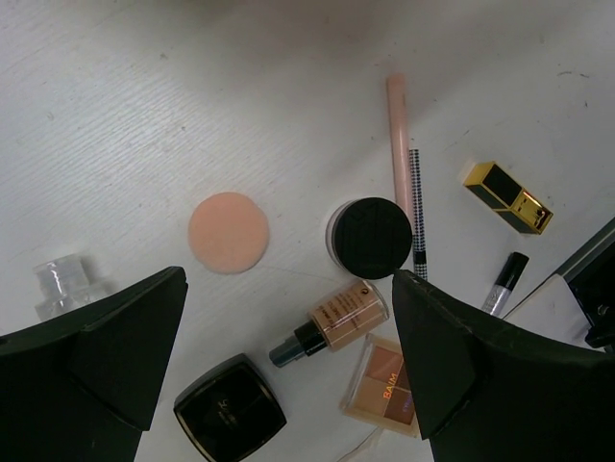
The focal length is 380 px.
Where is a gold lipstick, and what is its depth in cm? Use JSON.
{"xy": [507, 197], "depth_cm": 31.0}
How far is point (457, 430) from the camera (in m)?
0.09
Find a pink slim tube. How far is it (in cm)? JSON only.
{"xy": [398, 135], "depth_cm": 30.6}
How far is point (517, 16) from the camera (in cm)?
32.8
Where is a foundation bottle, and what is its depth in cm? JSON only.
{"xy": [336, 320], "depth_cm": 27.4}
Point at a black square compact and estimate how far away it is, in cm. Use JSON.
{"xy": [231, 408], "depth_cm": 27.6}
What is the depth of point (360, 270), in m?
0.28
